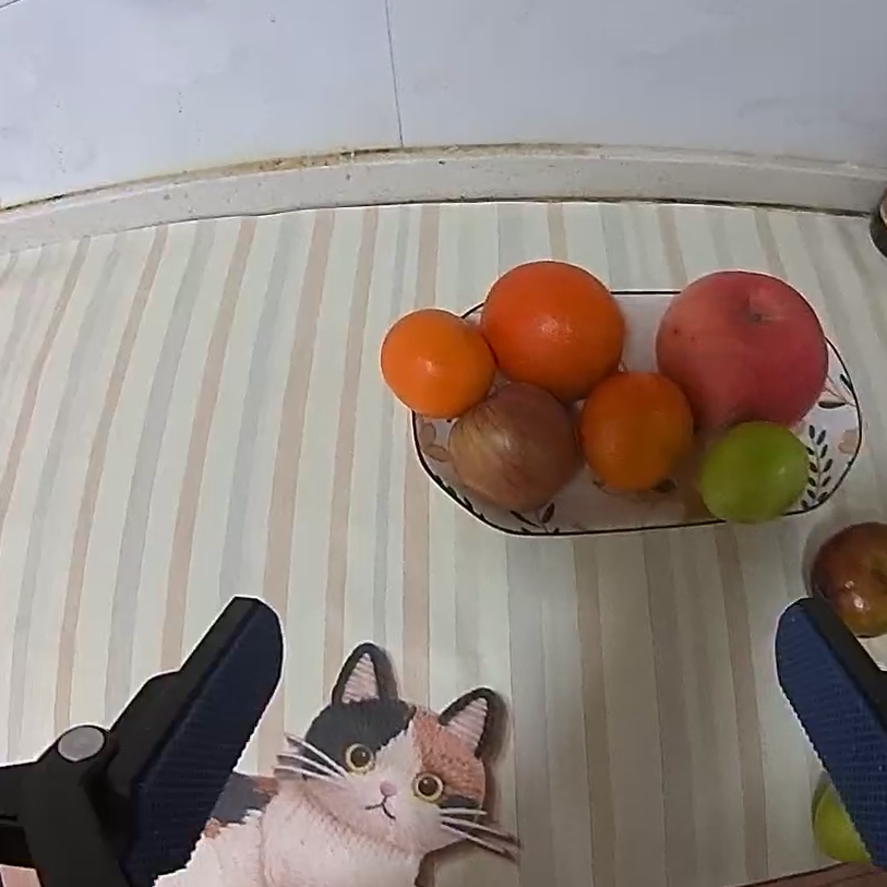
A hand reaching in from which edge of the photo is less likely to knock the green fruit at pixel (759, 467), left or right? left
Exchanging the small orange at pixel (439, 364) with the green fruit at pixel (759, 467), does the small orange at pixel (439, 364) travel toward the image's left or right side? right
